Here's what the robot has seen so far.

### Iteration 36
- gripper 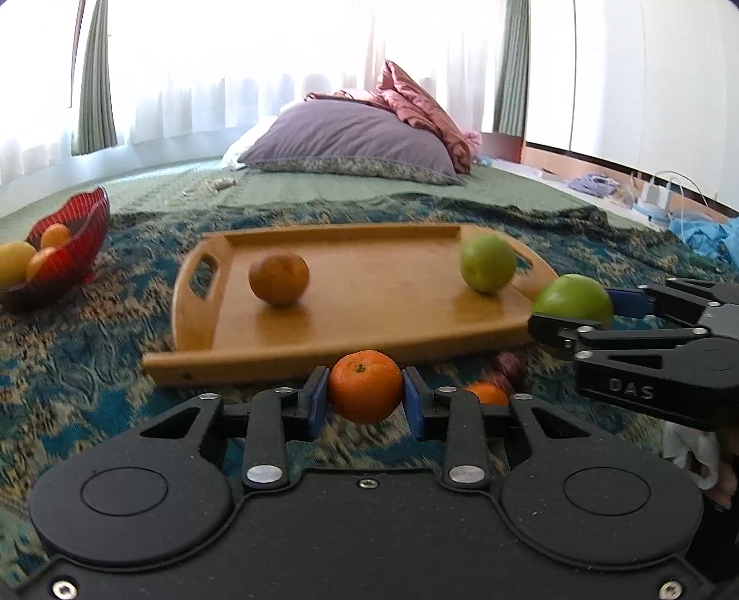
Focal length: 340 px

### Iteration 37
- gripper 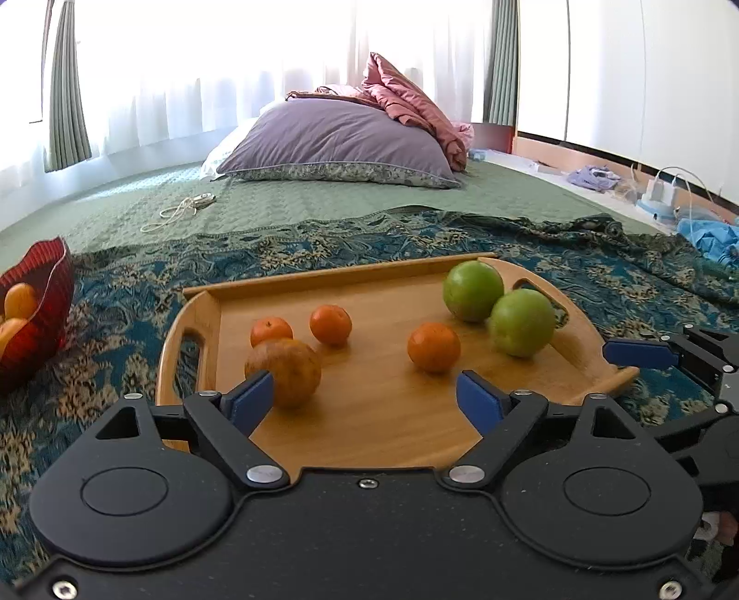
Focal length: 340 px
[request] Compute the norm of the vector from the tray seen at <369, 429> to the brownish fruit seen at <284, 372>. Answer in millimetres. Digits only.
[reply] 68
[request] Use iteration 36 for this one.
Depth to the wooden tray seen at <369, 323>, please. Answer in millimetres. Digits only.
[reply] 275
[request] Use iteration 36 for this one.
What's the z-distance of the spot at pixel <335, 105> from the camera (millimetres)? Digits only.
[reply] 1007
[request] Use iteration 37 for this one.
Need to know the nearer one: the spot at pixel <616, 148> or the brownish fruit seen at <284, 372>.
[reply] brownish fruit seen at <284, 372>
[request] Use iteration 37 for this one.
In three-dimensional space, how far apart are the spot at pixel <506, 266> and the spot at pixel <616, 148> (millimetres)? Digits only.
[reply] 1112
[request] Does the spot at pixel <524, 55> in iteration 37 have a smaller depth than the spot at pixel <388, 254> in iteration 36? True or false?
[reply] False
